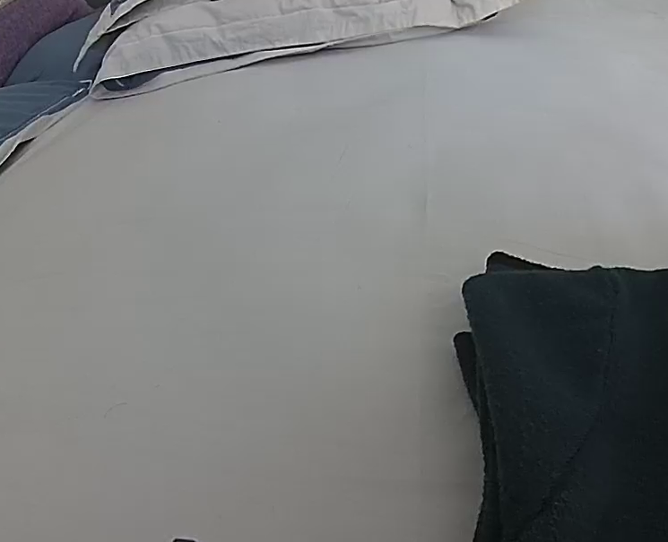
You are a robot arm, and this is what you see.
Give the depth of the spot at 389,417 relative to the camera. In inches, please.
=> 10.1 inches.
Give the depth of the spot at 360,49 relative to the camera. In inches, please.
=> 29.5 inches.
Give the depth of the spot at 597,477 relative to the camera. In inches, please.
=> 7.4 inches.
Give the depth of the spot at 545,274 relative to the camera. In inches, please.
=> 11.4 inches.
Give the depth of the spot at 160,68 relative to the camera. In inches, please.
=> 31.1 inches.
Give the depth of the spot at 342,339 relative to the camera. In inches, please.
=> 11.9 inches.
